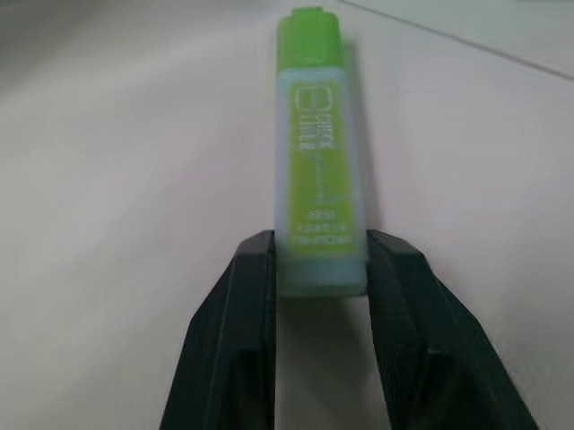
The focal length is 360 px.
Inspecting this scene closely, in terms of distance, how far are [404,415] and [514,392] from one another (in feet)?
0.07

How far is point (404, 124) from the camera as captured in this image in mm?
120

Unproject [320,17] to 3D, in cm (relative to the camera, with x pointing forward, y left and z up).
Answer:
(12.7, -1.4, 7.2)

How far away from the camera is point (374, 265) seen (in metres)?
0.08

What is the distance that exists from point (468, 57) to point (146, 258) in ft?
0.46

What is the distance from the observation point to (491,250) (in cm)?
9.5

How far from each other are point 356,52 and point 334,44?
1.12 inches

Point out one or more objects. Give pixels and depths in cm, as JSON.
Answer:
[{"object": "highlighter", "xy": [316, 152], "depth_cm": 9.9}]

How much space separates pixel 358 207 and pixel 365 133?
39 mm

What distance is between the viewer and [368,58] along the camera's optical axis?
142 mm

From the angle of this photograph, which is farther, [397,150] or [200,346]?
[397,150]

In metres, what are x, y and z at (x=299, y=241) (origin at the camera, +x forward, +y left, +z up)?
(0.088, -0.004, -0.007)

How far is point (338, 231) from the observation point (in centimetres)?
8.8

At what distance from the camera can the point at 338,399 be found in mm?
80

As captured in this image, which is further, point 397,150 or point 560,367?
point 397,150

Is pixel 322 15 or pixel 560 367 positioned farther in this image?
pixel 322 15

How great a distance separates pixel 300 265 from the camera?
8.5cm

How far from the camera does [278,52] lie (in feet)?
0.40
